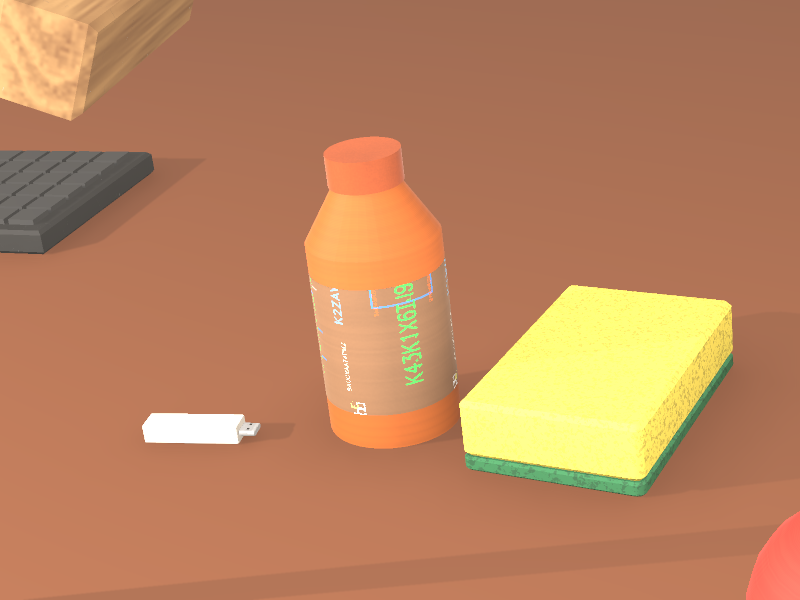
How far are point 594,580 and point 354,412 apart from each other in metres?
0.137

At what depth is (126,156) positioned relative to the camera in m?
0.972

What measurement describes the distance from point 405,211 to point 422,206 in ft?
0.043

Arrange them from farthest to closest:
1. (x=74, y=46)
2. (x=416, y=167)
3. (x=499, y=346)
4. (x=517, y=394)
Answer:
(x=416, y=167) → (x=499, y=346) → (x=517, y=394) → (x=74, y=46)

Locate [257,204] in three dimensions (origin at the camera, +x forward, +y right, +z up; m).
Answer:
(0.913, -0.081, 0.054)

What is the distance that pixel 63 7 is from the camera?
380 millimetres

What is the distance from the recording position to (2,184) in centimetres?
94.3

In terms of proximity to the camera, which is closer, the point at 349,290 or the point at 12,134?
the point at 349,290

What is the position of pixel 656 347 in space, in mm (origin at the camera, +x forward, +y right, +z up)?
(626, 100, -19)

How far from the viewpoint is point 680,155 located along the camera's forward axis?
0.909 m

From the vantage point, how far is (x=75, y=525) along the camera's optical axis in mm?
610

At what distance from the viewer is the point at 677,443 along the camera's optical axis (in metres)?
0.610

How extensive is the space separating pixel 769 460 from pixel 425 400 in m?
0.134

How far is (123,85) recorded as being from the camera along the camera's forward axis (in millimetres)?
1179

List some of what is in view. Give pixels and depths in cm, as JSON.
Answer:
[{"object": "sponge", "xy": [599, 389], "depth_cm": 60.0}, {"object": "bottle", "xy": [381, 302], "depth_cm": 61.1}]

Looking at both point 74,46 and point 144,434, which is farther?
point 144,434

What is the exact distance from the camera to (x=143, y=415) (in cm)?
68.7

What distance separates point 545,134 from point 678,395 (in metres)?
0.389
